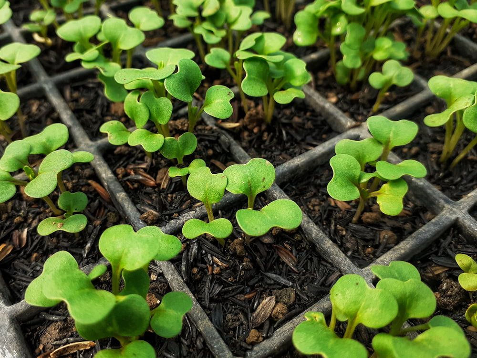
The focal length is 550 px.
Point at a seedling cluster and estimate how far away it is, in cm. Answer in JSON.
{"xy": [376, 159], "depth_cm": 20.6}
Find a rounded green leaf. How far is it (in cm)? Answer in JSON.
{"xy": [270, 217], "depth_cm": 17.5}
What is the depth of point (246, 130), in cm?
23.7
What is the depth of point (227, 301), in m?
0.187
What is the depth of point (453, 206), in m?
0.204
